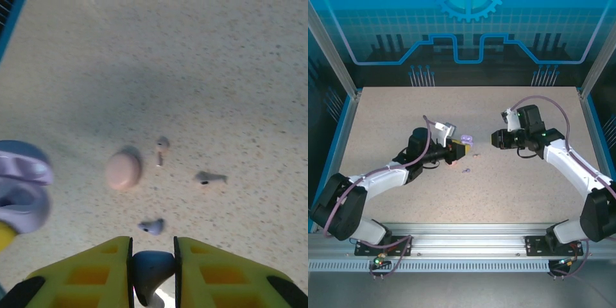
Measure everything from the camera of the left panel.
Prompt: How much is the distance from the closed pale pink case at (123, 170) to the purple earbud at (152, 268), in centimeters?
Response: 22.9

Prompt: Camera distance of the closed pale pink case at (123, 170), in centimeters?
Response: 31.1

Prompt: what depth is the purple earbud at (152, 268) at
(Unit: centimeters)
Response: 8.6

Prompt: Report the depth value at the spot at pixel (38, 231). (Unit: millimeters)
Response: 393

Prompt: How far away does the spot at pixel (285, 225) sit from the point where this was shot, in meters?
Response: 0.229

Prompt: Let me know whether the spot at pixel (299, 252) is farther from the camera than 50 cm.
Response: Nope.

